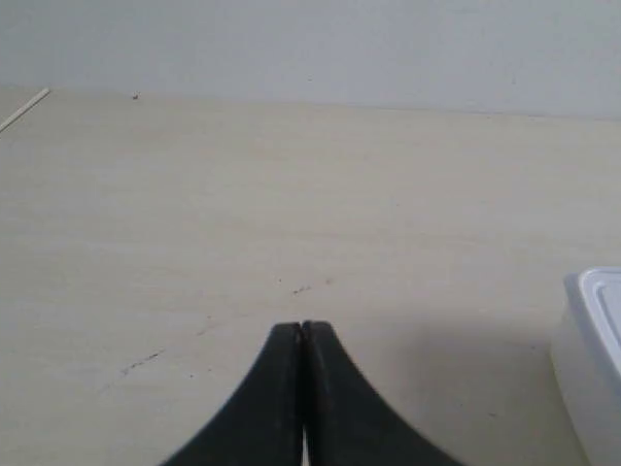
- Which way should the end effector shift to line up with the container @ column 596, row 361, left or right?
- Right.
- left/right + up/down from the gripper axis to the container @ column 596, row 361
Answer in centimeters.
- 15.2 centimeters right, then 8.5 centimeters down.
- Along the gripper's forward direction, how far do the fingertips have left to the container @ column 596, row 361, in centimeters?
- Approx. 12.0 centimeters.
